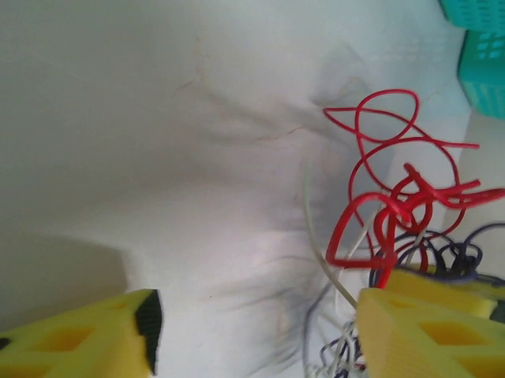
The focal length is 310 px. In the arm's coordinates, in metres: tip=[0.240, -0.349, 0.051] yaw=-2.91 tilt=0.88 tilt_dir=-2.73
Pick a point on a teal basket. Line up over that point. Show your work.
Teal basket: at (481, 72)
Where the gripper would land: (187, 266)
Gap right in the image ≈ 0.373 m
Gap up in the image ≈ 0.077 m
Image right, in the arm's axes = (cos(yaw), sin(yaw)) = (cos(-2.91), sin(-2.91)) = (-0.973, -0.230)
Image up, in the arm's axes = (-sin(yaw), cos(yaw)) = (0.230, -0.973)
Move = gap right × image right + gap up × image up = 0.373 × (-0.973, -0.230) + 0.077 × (0.230, -0.973) = (-0.345, -0.161) m
Goal = tip + move = (0.240, -0.349) + (-0.345, -0.161) = (-0.105, -0.510) m
Length of the move = √((-0.345)² + (-0.161)²) = 0.381 m
Lined up before moving (within 0.02 m)? 0.381 ≥ 0.02, so no
